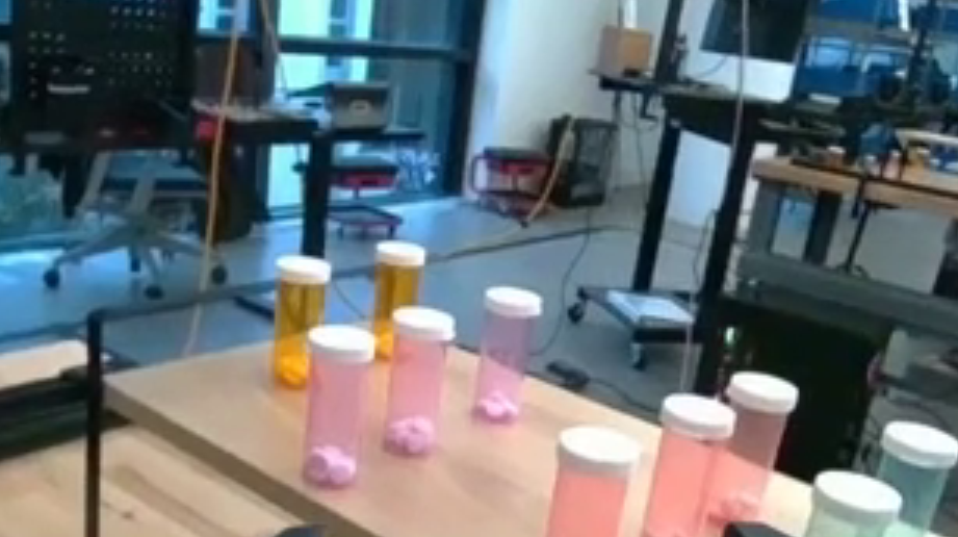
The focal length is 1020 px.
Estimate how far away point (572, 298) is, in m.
4.23
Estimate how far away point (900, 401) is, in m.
3.29
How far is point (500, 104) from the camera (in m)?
5.30
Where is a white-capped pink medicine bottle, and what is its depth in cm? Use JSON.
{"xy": [419, 326], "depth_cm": 43.1}
